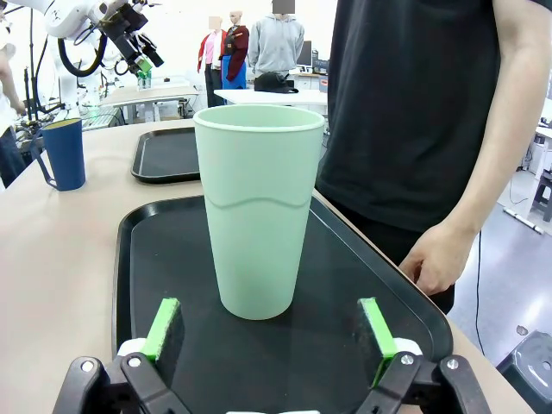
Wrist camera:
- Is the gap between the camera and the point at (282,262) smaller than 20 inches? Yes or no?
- yes
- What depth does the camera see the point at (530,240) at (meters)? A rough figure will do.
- 1.97 meters
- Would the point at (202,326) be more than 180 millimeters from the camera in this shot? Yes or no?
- yes
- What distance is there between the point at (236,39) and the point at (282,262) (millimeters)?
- 3699 millimeters
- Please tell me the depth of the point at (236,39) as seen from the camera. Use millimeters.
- 3240 millimeters
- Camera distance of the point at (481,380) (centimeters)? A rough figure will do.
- 19 centimeters
